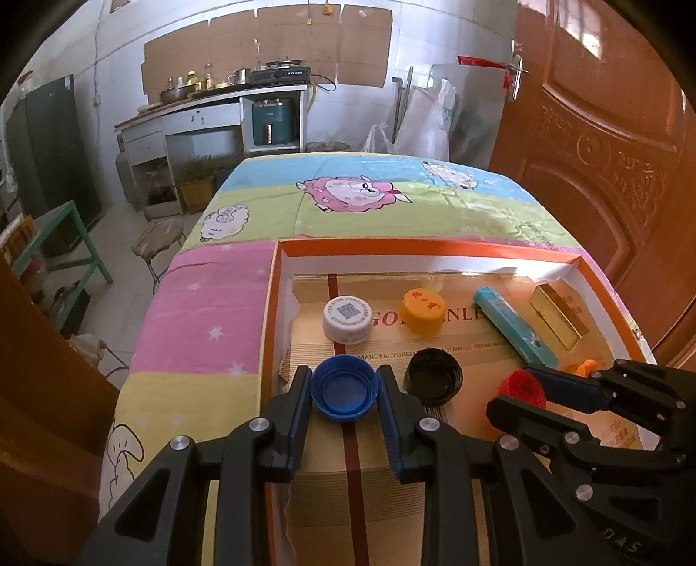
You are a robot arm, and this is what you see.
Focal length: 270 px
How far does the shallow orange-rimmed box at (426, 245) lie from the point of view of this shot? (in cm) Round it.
18
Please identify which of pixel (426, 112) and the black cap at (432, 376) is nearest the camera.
black cap at (432, 376)
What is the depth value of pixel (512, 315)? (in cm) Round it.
16
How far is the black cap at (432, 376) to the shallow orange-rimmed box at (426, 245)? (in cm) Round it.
10
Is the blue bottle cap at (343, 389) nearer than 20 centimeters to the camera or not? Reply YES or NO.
YES.
